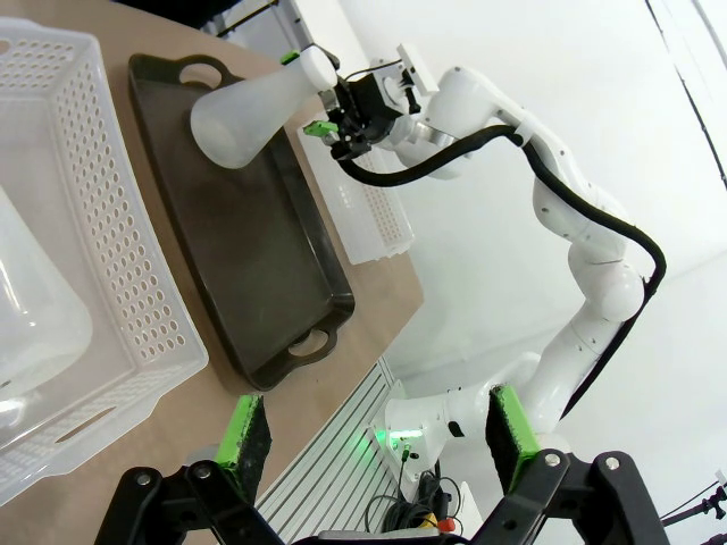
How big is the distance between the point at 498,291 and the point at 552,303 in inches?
10.05

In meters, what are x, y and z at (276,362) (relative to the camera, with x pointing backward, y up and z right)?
(-0.455, -0.097, -0.098)

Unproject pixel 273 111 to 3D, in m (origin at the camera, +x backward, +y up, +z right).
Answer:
(-0.428, 0.185, -0.100)

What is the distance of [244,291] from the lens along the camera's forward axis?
0.450 metres

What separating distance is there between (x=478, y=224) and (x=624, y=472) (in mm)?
1649

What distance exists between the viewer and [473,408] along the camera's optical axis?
34.80 inches

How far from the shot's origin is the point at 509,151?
152.1 cm

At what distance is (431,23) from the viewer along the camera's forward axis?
1451 millimetres

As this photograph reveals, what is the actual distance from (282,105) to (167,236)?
189 mm

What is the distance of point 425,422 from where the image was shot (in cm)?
91.4

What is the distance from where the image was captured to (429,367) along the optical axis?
1.904 meters

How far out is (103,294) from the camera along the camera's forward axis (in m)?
0.288

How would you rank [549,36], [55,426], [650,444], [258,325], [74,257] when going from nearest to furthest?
[55,426] < [74,257] < [258,325] < [549,36] < [650,444]

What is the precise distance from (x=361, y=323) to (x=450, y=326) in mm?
1206

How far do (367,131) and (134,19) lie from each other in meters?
0.344

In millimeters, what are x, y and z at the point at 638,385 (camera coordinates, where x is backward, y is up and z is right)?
(-1473, -471, 1206)

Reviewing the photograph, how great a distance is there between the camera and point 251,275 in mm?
469

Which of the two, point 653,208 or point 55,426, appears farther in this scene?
point 653,208

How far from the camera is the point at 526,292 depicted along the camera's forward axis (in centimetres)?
168.9

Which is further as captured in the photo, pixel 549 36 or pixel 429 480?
pixel 549 36

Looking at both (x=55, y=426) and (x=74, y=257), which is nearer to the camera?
(x=55, y=426)

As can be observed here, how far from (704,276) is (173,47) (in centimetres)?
193.4

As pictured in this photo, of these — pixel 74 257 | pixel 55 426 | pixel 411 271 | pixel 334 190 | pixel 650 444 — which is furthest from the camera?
pixel 650 444
